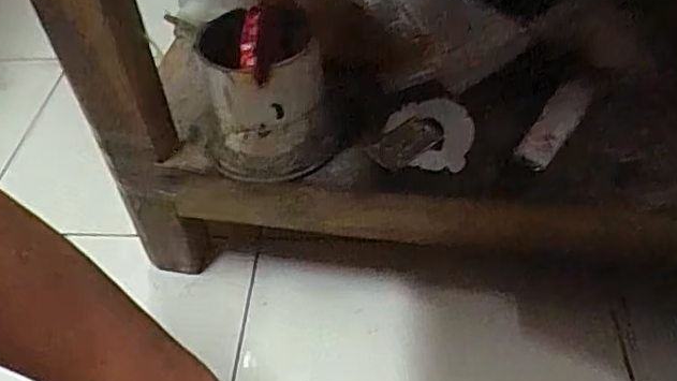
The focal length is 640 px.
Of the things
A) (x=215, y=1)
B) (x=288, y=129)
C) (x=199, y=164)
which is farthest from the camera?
(x=215, y=1)

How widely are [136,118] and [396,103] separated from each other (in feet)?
0.670

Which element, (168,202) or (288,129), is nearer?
(288,129)

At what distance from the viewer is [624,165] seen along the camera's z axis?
0.460 m

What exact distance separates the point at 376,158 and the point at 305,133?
59 mm

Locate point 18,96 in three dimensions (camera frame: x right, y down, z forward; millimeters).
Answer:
(-463, -137, 897)

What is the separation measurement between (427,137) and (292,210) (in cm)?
11.6

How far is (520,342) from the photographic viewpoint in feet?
1.625

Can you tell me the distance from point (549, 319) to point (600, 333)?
36mm

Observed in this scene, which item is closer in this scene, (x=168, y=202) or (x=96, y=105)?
(x=96, y=105)

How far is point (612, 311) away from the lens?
1.565 feet

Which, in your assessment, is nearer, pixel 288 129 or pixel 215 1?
pixel 288 129

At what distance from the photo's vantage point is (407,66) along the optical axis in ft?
1.687

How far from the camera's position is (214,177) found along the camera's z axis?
1.557 ft

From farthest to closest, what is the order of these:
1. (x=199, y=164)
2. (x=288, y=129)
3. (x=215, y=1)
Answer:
(x=215, y=1) > (x=199, y=164) > (x=288, y=129)

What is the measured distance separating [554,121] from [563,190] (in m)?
0.054

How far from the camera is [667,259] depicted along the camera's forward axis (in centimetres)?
45.6

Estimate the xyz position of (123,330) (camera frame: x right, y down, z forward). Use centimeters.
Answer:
(-11.1, 7.2, 32.4)

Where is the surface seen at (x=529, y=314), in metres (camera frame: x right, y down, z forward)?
(0.145, 0.095, 0.495)

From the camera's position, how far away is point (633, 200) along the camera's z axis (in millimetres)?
443

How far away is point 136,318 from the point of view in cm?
33.9

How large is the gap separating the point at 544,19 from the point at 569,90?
89 millimetres

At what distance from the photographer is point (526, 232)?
46.3cm
